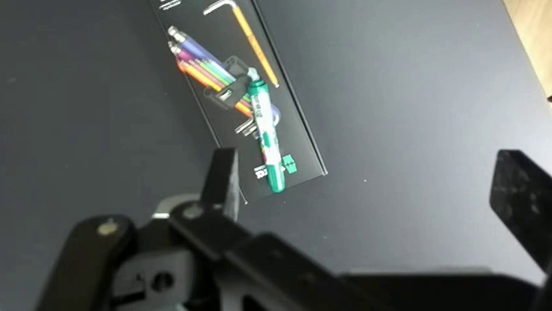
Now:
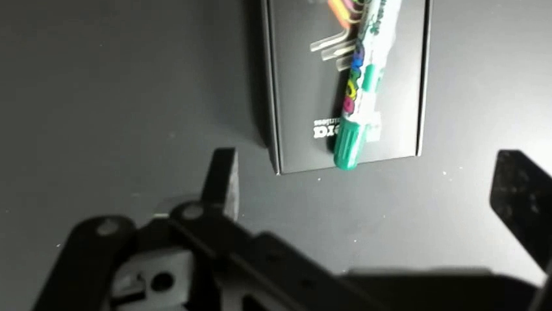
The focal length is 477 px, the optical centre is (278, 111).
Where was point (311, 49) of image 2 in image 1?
[236, 131]
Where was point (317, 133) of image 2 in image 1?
[259, 175]
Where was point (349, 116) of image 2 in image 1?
[266, 162]
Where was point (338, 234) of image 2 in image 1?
[311, 235]
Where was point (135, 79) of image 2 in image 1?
[162, 170]
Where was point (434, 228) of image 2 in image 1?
[375, 218]
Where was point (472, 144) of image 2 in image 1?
[374, 157]
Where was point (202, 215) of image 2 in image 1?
on the gripper
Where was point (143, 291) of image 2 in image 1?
on the gripper
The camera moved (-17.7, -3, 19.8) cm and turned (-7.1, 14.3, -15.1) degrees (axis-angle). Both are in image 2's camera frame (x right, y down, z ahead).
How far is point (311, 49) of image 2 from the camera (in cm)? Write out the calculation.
In image 1: (236, 131)
Lens distortion: small
Without the rotation = (236, 131) rotated by (7.1, -14.3, 15.1) degrees = (115, 43)
Shift in x = 115 - 311 = -196 px
Pixels from centre = 115 - 278 = -163 px
Depth = (focal length * move right - pixels from centre * move ahead) / shift = (477 * (-17.7) - (-163) * 19.8) / (-196) = (-8442.9 - (-3227.4)) / (-196) = -5215.5 / (-196) = 26.6 cm
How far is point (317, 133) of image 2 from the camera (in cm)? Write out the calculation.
In image 1: (259, 175)
Lens distortion: small
Without the rotation = (259, 175) rotated by (7.1, -14.3, 15.1) degrees = (129, 94)
Shift in x = 129 - 317 = -188 px
Pixels from centre = 129 - 278 = -149 px
Depth = (focal length * move right - pixels from centre * move ahead) / shift = (477 * (-17.7) - (-149) * 19.8) / (-188) = (-8442.9 - (-2950.2)) / (-188) = -5492.7 / (-188) = 29.2 cm
